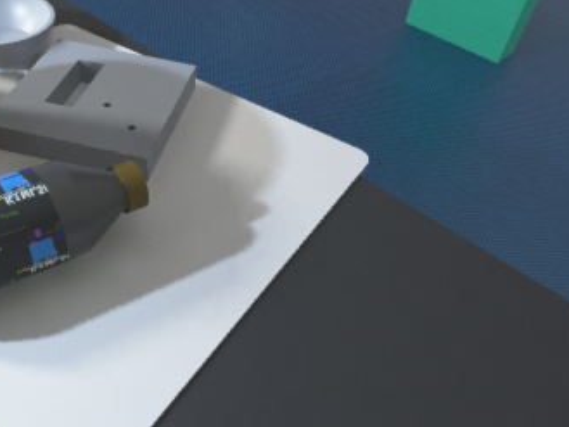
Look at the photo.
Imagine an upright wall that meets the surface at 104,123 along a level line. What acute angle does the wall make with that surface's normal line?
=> 0°
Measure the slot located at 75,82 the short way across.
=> 22 mm
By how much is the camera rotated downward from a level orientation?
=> 42°
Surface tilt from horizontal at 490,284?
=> 0°
